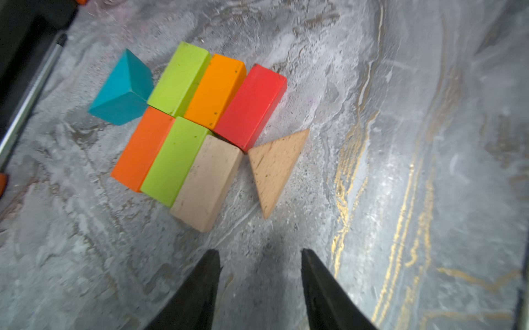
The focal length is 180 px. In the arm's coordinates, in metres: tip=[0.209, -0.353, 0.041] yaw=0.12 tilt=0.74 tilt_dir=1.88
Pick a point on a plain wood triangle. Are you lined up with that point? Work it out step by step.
Plain wood triangle: pixel (272, 157)
Going straight down, the gripper lands at: (268, 247)
Offset right in the picture ≈ 0.006 m
Offset up in the picture ≈ 0.055 m
Picture right, in the arm's axes = (cos(yaw), sin(yaw)) = (cos(0.12), sin(0.12)) = (0.993, 0.120)
Picture up, in the arm's axes = (-sin(yaw), cos(yaw)) = (-0.120, 0.993)
Move = offset right × picture right + offset up × picture up = 0.006 × (0.993, 0.120) + 0.055 × (-0.120, 0.993) = (-0.001, 0.055) m
Target = tip + move = (0.209, -0.353) + (-0.001, 0.055) = (0.208, -0.298) m
Length of the move = √((-0.001)² + 0.055²) = 0.055 m
Lined up (within 0.02 m)? 0.055 ≥ 0.02, so no
